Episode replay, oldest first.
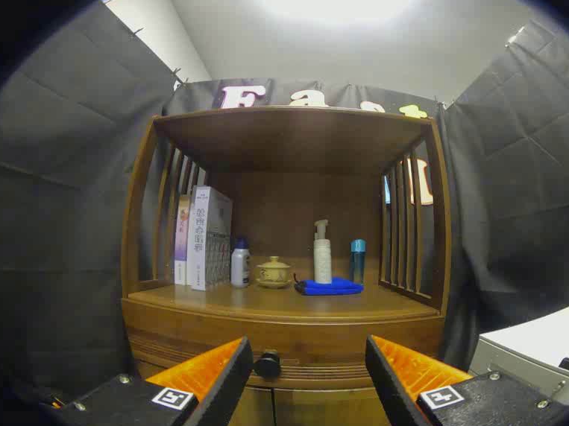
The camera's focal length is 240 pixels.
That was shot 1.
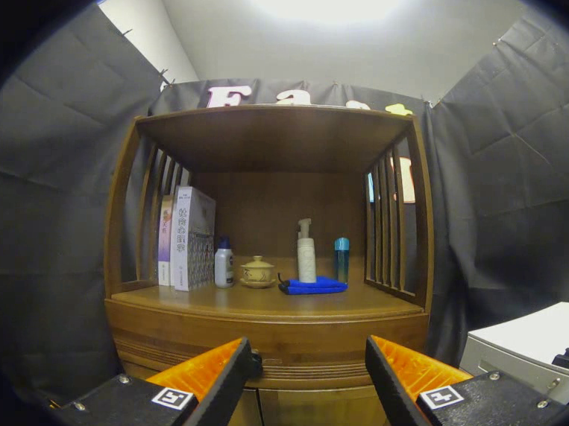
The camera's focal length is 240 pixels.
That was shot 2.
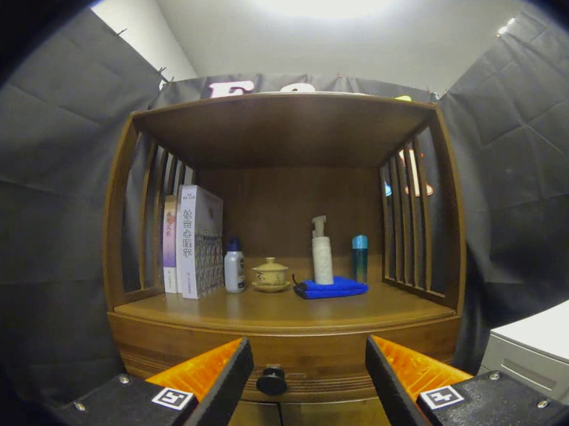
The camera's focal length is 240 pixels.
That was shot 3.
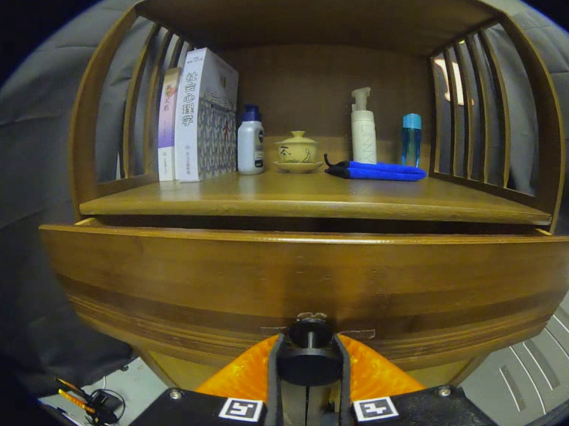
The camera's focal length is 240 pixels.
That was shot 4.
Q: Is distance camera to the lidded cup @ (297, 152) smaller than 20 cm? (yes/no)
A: No.
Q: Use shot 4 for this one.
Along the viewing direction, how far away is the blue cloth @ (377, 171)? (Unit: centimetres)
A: Approx. 33.3 cm.
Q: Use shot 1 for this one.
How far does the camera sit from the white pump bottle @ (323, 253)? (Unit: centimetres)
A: Approx. 58.9 cm.
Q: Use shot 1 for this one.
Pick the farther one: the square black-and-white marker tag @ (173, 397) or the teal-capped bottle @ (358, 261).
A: The teal-capped bottle.
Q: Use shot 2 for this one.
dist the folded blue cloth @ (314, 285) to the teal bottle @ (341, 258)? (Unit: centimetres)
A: Approx. 13.2 cm.
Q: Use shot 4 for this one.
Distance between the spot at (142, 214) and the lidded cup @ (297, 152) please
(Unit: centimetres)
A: Approx. 27.2 cm.
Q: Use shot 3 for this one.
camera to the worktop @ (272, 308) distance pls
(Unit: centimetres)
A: Approx. 37.5 cm.
